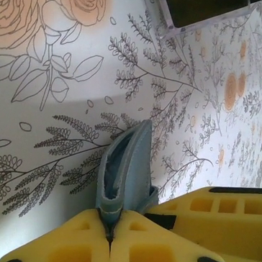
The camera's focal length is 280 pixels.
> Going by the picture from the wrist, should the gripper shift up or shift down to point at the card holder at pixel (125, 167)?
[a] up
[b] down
[a] up
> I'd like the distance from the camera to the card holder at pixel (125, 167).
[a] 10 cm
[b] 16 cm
[a] 10 cm
